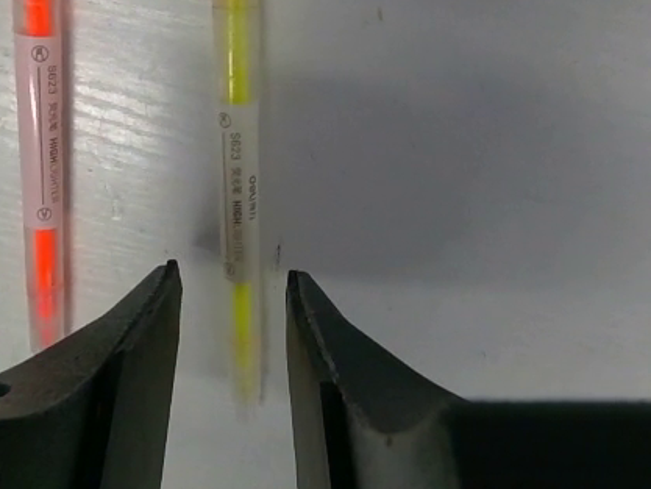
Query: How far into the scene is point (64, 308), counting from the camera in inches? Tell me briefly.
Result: Point (64, 308) is at a depth of 6.7 inches.
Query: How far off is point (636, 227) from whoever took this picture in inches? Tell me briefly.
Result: Measured from the camera, point (636, 227) is 6.6 inches away.
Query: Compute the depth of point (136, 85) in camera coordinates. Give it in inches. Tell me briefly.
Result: Point (136, 85) appears at a camera distance of 5.4 inches.
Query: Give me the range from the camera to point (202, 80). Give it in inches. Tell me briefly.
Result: Point (202, 80) appears at a camera distance of 5.5 inches.
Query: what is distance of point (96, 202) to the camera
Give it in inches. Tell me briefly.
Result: Seen from the camera, point (96, 202) lies at a depth of 6.0 inches.
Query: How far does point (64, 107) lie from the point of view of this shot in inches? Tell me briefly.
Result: Relative to the camera, point (64, 107) sits at a depth of 5.5 inches.
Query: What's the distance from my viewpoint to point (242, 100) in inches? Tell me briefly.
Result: The z-distance from the camera to point (242, 100) is 5.6 inches.
